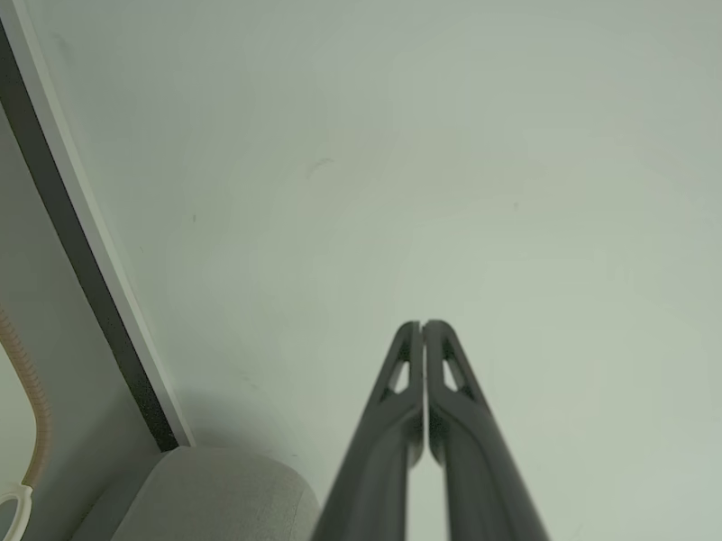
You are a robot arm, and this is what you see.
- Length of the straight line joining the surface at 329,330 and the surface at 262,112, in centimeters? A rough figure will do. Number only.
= 32
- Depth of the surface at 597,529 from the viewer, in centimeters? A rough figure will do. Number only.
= 86
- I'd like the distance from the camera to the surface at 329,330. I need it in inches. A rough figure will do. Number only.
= 27
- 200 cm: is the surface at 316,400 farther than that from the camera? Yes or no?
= No
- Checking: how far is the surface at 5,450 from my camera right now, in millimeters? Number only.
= 430
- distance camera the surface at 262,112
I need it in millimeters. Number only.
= 533
